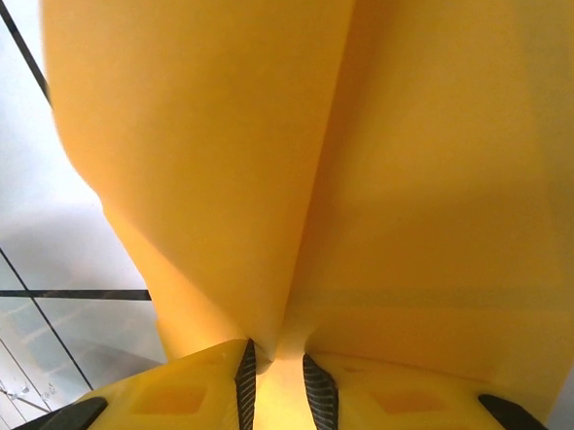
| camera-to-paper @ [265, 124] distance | 66 millimeters. |
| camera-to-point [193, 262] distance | 94 millimeters. |
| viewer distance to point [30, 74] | 82 millimeters. |
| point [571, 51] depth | 42 millimeters. |
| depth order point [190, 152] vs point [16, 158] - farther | Point [16, 158]. |
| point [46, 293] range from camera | 140 millimeters. |
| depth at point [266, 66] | 61 millimeters. |
